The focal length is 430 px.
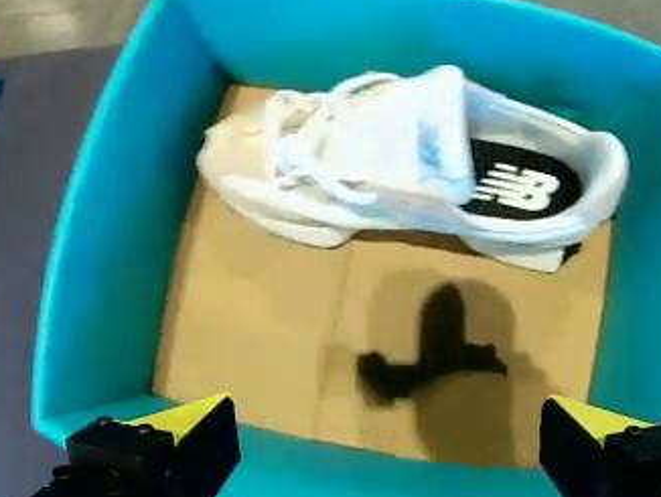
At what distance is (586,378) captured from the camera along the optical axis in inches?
11.10

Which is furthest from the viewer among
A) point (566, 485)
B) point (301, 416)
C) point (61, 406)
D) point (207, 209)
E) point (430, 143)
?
point (207, 209)

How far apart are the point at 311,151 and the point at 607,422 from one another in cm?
20.4

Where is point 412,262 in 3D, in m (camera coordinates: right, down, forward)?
(0.062, 0.011, 0.318)

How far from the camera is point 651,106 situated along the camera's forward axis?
22.5 centimetres

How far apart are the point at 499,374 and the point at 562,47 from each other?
0.775 feet

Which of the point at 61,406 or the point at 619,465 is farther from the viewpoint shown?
the point at 61,406

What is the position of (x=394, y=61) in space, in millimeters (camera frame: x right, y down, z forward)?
(43, -134, 283)

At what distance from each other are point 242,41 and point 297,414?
0.289 meters

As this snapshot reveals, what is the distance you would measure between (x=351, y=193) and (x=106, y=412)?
0.735 ft

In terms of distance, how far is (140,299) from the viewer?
30.2 cm

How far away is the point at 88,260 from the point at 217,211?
0.427 feet

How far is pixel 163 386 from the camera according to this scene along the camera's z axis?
32.9 cm

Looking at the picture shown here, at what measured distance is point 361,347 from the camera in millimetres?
312

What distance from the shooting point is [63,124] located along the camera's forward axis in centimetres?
40.6

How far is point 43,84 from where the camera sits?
16.84 inches

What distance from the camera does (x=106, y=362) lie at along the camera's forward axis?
10.40 inches

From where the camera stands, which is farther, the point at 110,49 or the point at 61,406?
the point at 110,49

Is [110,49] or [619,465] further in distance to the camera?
[110,49]

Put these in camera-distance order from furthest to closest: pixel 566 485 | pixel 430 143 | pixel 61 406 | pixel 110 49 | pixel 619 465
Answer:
pixel 110 49, pixel 61 406, pixel 430 143, pixel 566 485, pixel 619 465

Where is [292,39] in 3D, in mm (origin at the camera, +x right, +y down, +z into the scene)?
(-31, -151, 285)

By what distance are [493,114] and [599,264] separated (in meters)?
0.159

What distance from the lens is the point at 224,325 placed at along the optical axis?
1.083 ft
